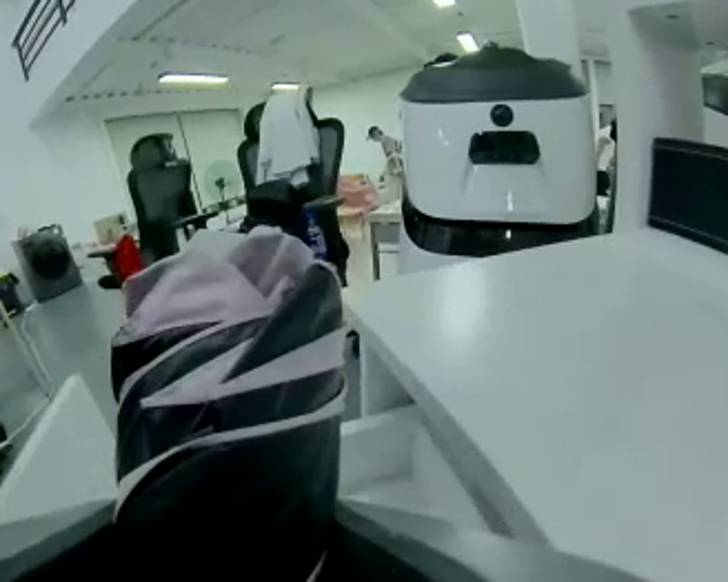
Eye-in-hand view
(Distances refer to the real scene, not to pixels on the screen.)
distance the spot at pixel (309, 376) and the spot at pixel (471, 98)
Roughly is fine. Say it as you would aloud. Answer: ninety-one centimetres
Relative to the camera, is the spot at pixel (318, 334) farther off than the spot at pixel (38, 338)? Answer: no
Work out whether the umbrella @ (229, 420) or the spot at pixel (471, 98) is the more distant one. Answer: the spot at pixel (471, 98)
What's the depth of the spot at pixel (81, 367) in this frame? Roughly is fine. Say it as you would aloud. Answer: one hundred fifty-five centimetres
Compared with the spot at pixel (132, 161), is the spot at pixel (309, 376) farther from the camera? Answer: no
